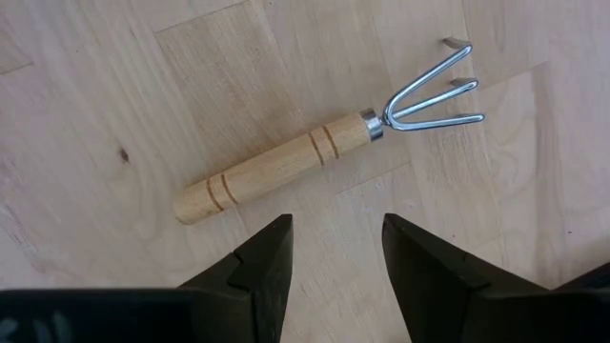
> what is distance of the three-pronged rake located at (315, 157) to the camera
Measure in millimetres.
Looks like 131 mm.
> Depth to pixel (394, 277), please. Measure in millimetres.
Roughly 94 mm.
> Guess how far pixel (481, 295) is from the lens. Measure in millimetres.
Around 55 mm.
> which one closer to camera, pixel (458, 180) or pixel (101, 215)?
Going with pixel (101, 215).
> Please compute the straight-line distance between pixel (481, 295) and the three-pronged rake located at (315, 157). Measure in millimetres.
Estimated: 86 mm.
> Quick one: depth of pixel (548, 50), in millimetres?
164 mm or so.
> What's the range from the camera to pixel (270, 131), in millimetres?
Roughly 145 mm from the viewpoint.
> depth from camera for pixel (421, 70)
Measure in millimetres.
153 mm, roughly.
